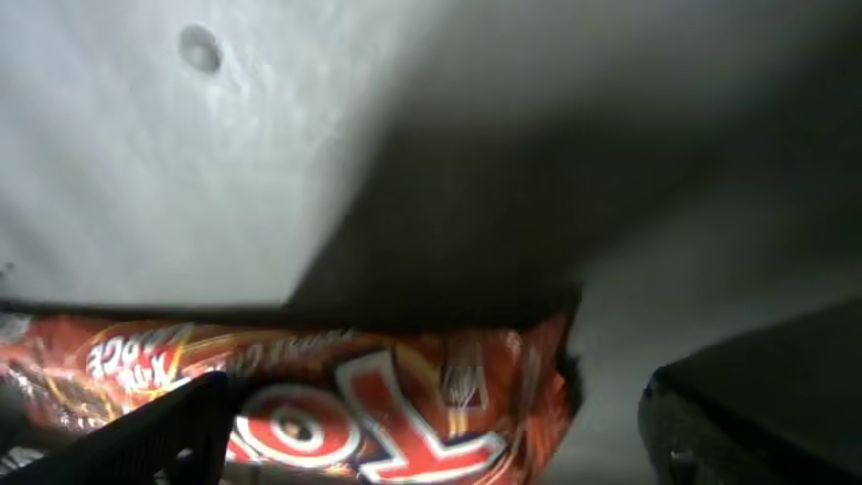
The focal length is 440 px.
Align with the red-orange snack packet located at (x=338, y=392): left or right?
left

